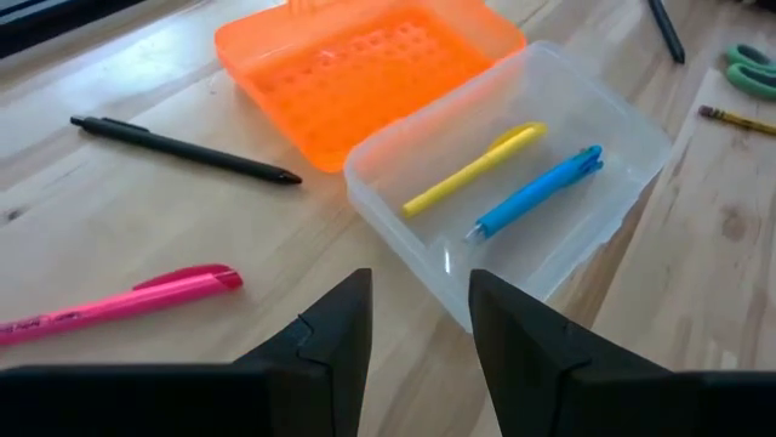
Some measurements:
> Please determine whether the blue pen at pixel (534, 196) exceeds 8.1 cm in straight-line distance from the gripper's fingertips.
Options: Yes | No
Yes
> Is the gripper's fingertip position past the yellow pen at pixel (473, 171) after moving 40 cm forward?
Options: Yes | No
Yes
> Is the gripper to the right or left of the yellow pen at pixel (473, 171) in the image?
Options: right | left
left
